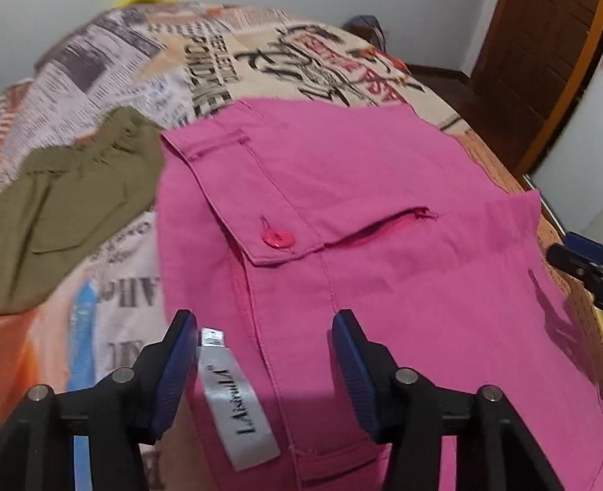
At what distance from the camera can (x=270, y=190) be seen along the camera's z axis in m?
0.184

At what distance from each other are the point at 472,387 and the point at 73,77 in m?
0.605

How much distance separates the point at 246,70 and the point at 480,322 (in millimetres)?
439

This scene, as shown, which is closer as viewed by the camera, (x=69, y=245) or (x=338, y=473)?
(x=338, y=473)

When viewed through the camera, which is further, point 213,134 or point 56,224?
point 56,224

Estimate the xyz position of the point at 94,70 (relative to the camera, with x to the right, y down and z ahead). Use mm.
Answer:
(-322, -283, 343)

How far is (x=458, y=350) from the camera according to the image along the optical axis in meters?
0.146

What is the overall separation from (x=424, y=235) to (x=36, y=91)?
60.2 centimetres

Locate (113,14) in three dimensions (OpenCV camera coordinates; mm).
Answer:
(-352, -457, 382)

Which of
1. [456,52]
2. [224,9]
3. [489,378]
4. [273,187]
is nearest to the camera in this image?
[489,378]

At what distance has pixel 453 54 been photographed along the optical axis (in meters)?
1.710

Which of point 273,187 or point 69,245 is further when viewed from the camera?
point 69,245

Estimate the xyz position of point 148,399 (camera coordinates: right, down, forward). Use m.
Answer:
(-0.039, 0.041, 0.065)

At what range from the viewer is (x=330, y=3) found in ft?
3.843

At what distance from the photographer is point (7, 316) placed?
17.2 cm

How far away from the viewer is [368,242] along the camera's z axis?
0.595ft

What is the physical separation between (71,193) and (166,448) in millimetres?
284

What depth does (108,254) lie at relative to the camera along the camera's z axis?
18.4cm

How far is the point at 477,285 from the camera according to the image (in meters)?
0.192

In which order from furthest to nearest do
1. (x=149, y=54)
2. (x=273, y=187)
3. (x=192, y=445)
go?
(x=149, y=54) > (x=273, y=187) > (x=192, y=445)

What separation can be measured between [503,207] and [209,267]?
0.785ft

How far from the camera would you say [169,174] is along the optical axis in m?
0.190

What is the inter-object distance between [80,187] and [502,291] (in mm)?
409
